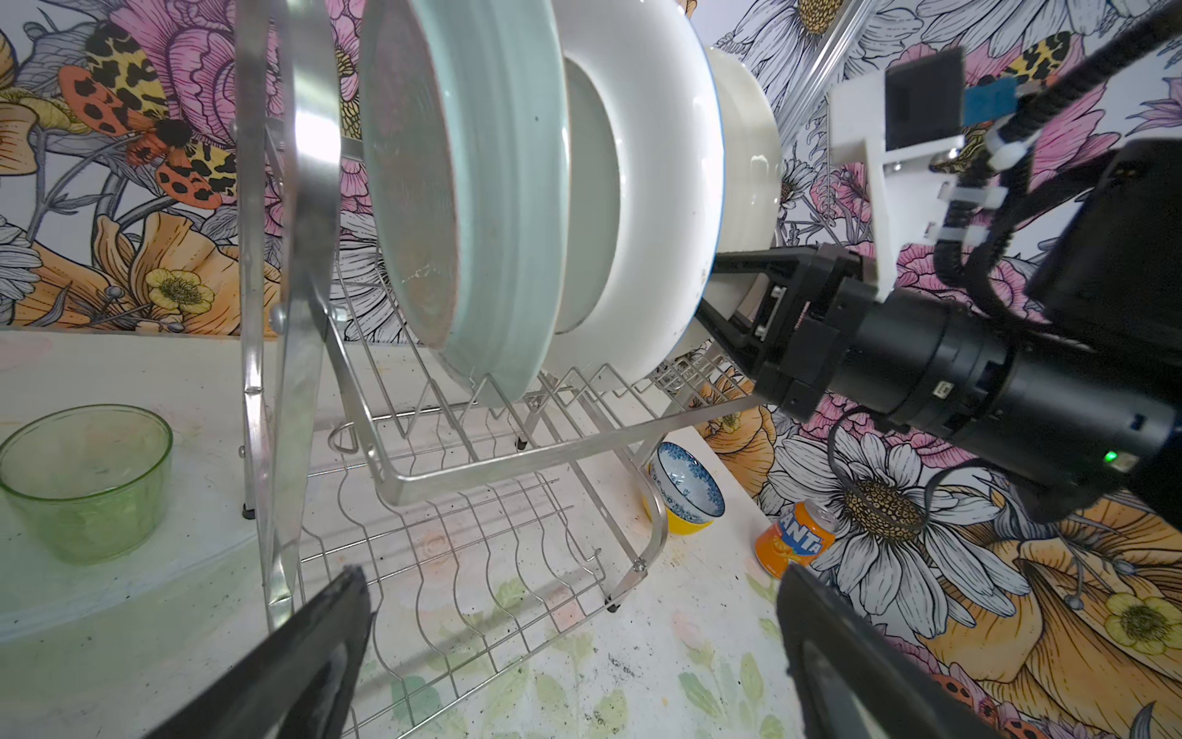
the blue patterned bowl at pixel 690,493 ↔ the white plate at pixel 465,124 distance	23.4 inches.
